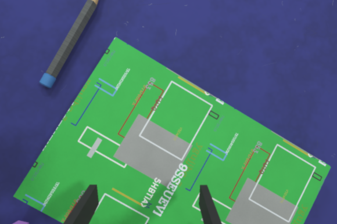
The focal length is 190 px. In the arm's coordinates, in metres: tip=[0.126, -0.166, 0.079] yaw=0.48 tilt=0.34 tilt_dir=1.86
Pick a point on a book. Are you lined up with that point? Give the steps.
Book: at (164, 167)
Going straight down, the gripper lands at: (149, 184)
Offset right in the picture ~ 0.012 m
Offset up in the picture ~ 0.014 m
Picture right, in the arm's axes = (cos(yaw), sin(yaw)) = (cos(0.48), sin(0.48)) = (0.887, 0.462)
Picture up, in the arm's axes = (-sin(yaw), cos(yaw)) = (-0.462, 0.887)
Move = offset right * picture right + offset up * picture up = 0.012 * (0.887, 0.462) + 0.014 * (-0.462, 0.887) = (0.004, 0.018) m
Goal = tip + move = (0.126, -0.166) + (0.004, 0.018) = (0.130, -0.148) m
Distance to move = sqrt(0.004**2 + 0.018**2) = 0.018 m
Lined up (within 0.02 m)? 0.018 < 0.02, so yes
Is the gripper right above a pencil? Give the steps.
Pencil: at (70, 40)
Going straight down, the gripper lands at: (149, 184)
Offset right in the picture ~ -0.073 m
Offset up in the picture ~ 0.127 m
Picture right, in the arm's axes = (cos(yaw), sin(yaw)) = (cos(0.48), sin(0.48)) = (0.887, 0.462)
Picture up, in the arm's axes = (-sin(yaw), cos(yaw)) = (-0.462, 0.887)
Move = offset right * picture right + offset up * picture up = -0.073 * (0.887, 0.462) + 0.127 * (-0.462, 0.887) = (-0.123, 0.079) m
Goal = tip + move = (0.126, -0.166) + (-0.123, 0.079) = (0.003, -0.087) m
Distance to move = sqrt((-0.123)**2 + 0.079**2) = 0.146 m
Lined up (within 0.02 m)? 0.146 >= 0.02, so no
